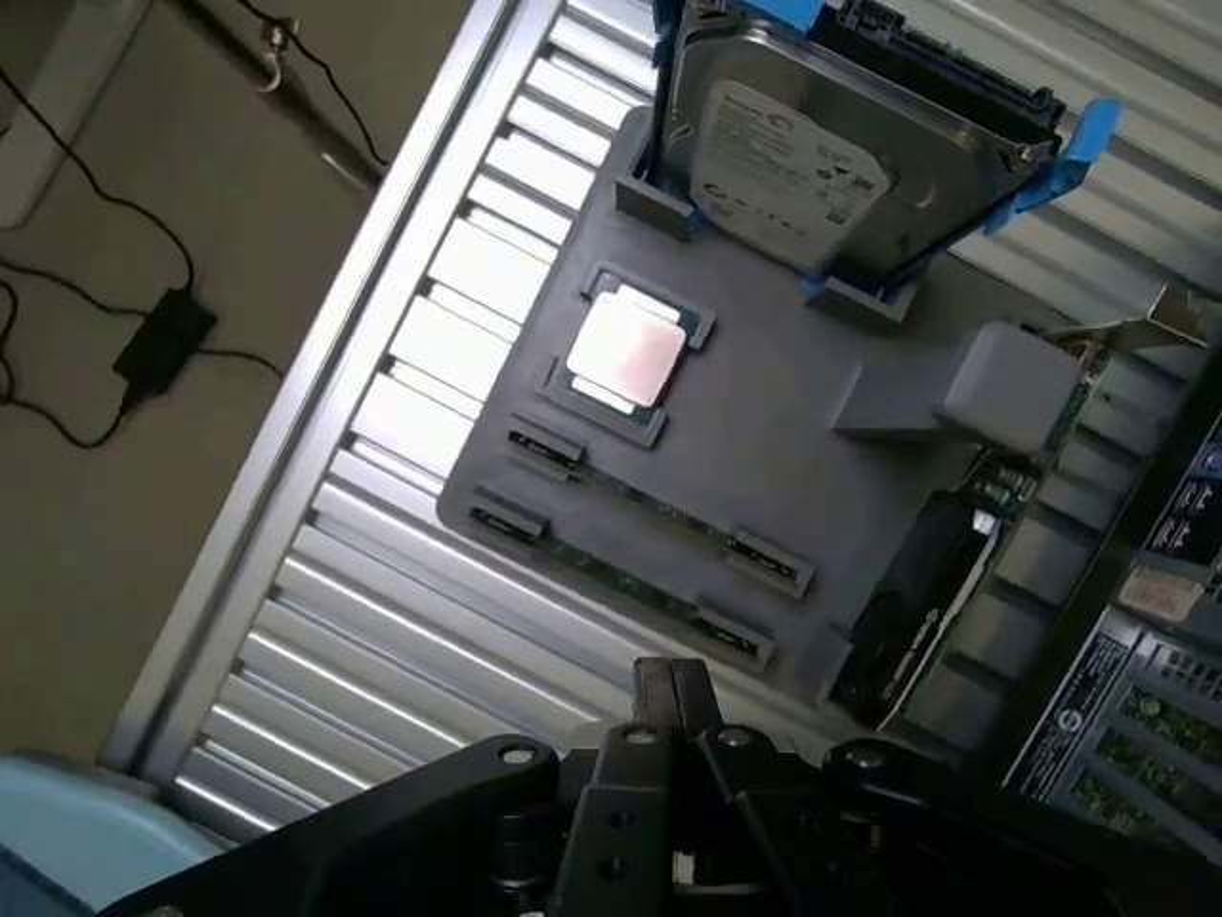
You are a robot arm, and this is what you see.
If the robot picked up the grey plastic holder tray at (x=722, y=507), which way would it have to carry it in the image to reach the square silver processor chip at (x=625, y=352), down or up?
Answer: up
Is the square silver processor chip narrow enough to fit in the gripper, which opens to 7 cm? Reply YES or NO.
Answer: YES
